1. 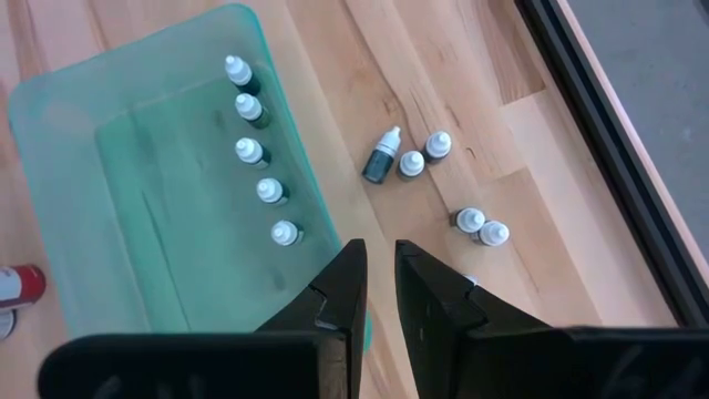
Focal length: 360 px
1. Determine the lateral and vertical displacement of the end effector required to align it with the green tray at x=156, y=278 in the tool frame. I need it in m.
That's 0.173 m to the left and 0.113 m down.
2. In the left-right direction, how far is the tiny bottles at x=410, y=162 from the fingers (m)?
Roughly 0.031 m to the right for the tiny bottles at x=410, y=162.
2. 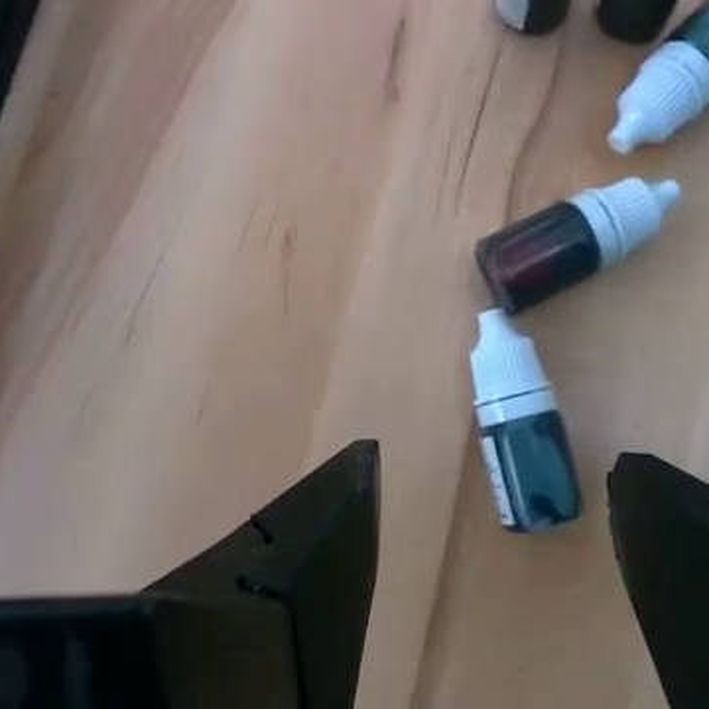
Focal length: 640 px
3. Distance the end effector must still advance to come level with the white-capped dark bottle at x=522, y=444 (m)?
0.023 m more.
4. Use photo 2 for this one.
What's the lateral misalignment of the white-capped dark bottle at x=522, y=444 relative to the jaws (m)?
Around 0.006 m to the right.
